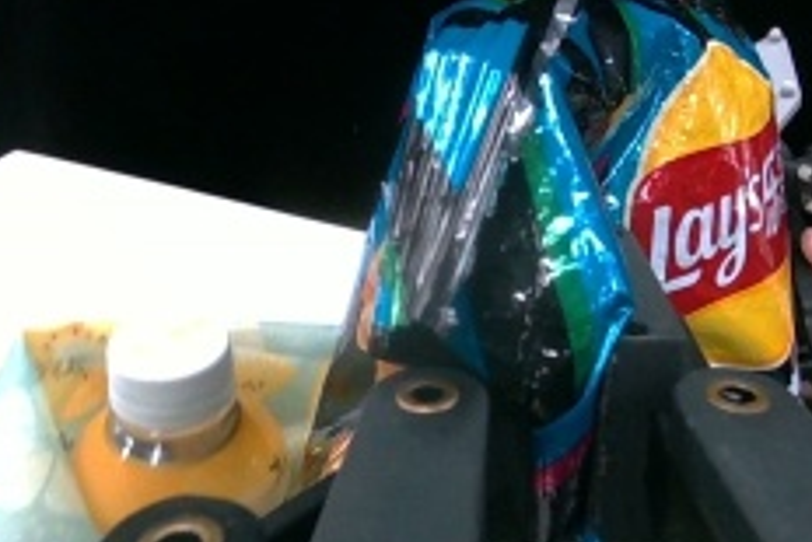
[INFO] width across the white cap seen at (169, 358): 2.8 cm.
